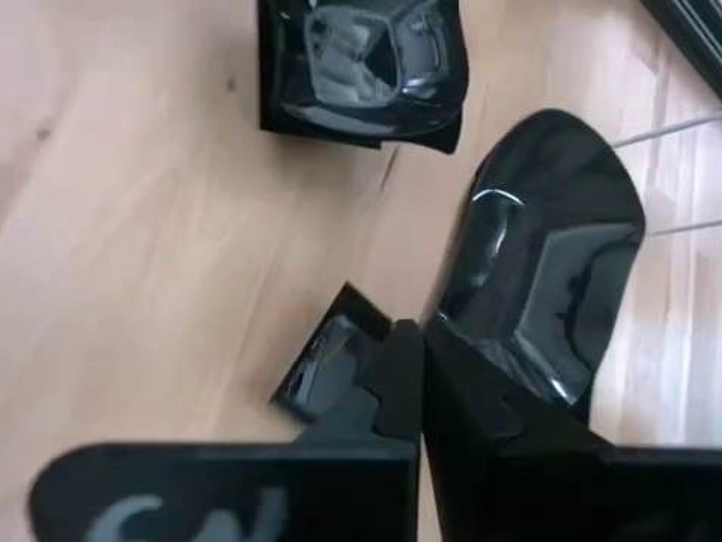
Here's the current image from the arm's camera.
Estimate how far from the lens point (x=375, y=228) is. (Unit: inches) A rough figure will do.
10 in or so.
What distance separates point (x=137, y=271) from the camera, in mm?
It's 185 mm away.
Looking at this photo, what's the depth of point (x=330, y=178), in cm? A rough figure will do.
Estimated at 24 cm.
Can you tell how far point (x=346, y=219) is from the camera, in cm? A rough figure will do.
It's about 24 cm away.
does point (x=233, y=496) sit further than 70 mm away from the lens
no
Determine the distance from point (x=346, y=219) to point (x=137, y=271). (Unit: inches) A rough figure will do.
My estimate is 4 in.
